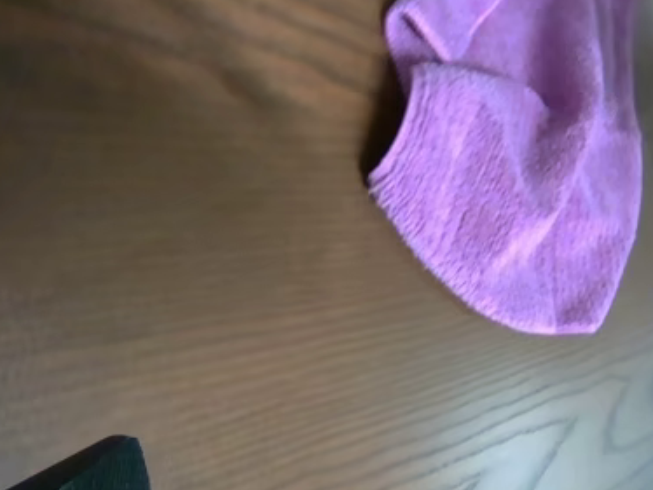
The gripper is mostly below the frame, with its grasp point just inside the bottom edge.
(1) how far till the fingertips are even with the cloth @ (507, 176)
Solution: About 0.215 meters.
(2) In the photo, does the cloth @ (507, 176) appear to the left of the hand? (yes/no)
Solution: No.
